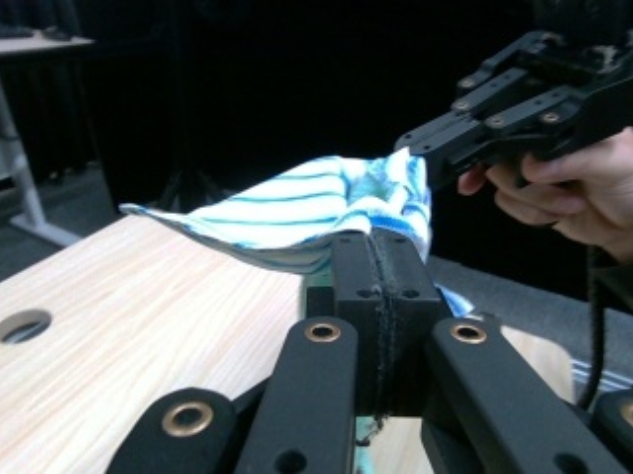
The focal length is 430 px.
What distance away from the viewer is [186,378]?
0.396 m

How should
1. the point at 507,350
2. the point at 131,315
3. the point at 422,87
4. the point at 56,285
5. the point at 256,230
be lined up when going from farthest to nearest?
the point at 422,87 → the point at 56,285 → the point at 131,315 → the point at 256,230 → the point at 507,350

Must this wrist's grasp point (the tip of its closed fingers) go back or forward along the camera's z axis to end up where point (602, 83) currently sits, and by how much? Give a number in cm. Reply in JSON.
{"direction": "forward", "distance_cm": 6.7}

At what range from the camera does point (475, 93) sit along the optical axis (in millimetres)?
207

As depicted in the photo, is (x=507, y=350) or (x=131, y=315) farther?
(x=131, y=315)

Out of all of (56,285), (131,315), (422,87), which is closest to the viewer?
(131,315)

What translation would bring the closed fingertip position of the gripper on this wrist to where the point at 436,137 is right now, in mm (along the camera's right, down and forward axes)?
(38, -51, 70)

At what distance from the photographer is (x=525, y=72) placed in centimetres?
20.9

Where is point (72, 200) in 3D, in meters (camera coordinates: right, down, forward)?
(-1.129, -0.169, 2.019)

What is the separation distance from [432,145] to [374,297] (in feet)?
0.384

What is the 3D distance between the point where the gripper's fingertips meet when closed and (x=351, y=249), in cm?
1.5

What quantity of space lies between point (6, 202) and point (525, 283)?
7.176 ft

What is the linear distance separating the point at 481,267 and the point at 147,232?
121.3 centimetres

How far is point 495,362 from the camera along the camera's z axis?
63 mm

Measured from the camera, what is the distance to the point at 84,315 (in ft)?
1.505

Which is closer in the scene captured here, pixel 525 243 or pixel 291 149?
pixel 525 243

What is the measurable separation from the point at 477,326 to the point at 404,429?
33.0 cm

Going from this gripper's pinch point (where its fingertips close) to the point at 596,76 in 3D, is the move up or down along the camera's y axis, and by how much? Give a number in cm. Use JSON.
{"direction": "up", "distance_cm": 7.9}

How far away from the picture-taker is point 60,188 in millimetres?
2108

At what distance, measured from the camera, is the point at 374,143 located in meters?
1.424

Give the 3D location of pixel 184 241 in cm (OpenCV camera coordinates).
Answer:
(-17.7, 0.7, 58.7)

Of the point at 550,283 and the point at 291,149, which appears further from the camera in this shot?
the point at 291,149

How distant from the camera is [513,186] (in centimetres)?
23.8

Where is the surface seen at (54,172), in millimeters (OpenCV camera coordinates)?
(-1304, -321, 2173)

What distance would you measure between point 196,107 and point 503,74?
1.507 meters

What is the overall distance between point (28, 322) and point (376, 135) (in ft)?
3.801

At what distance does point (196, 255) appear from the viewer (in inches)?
22.00
